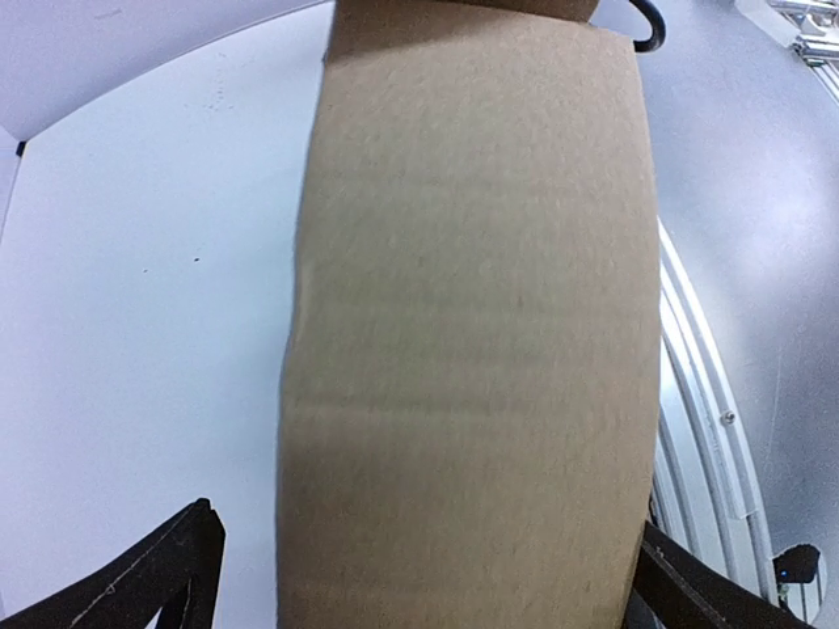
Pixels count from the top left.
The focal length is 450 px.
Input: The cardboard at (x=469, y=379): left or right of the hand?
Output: It's right for the cardboard at (x=469, y=379).
